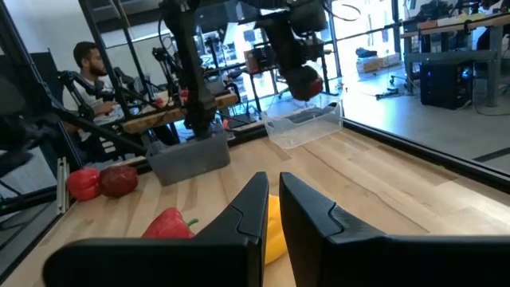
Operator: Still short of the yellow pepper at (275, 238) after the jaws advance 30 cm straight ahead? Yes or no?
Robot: No.
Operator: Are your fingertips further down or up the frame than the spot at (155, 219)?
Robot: Up.
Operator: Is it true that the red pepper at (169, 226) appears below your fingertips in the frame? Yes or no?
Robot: Yes.
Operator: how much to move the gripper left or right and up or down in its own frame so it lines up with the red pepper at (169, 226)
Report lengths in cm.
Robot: Left 12.3 cm / down 16.9 cm.
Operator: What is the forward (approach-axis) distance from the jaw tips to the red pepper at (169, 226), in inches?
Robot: 7.4 in.
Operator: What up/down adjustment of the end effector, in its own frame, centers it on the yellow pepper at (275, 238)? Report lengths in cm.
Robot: Down 16.1 cm.
